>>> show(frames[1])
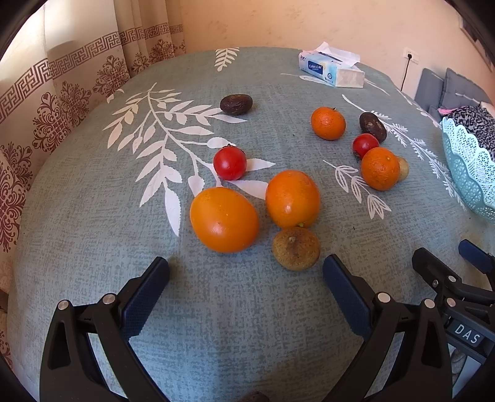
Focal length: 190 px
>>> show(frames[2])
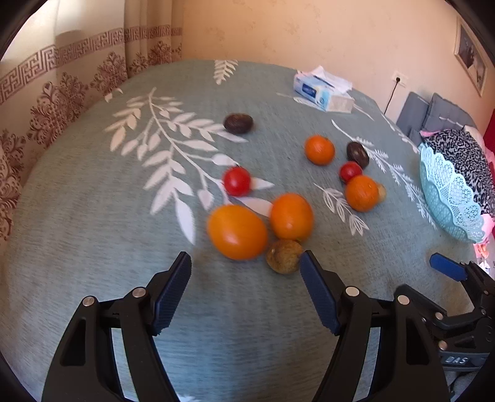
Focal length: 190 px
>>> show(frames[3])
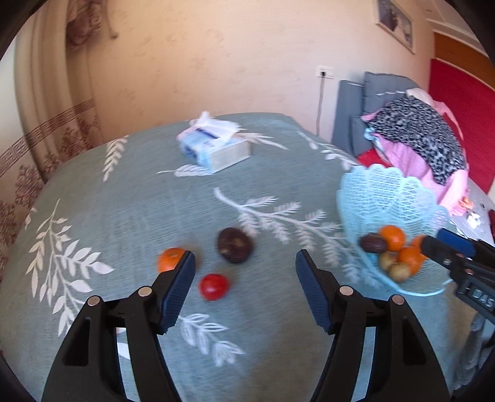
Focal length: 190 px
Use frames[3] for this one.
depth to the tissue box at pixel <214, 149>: 12.0 inches
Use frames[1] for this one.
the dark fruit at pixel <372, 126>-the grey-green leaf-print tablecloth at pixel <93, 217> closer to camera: the grey-green leaf-print tablecloth
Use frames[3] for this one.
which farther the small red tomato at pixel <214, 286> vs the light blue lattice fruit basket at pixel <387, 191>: the light blue lattice fruit basket
